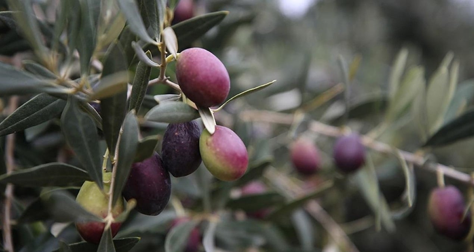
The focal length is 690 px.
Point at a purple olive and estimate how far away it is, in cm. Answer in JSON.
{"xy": [149, 185], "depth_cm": 23.9}
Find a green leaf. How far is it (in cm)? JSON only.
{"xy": [114, 101], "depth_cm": 22.8}
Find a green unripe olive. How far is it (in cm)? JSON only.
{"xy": [98, 208], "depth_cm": 23.7}
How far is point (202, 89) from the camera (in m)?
0.229
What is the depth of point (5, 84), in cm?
20.6
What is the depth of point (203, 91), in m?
0.229
